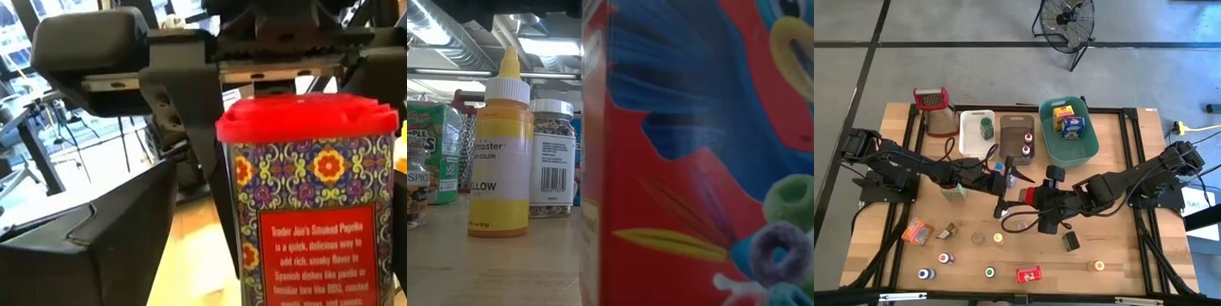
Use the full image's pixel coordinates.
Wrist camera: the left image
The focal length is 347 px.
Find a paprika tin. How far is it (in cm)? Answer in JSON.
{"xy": [310, 210], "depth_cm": 8.5}
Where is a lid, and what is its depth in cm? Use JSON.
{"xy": [308, 116], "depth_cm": 8.5}
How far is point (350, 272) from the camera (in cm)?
8.7
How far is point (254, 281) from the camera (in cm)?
9.0
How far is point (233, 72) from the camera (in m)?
0.147
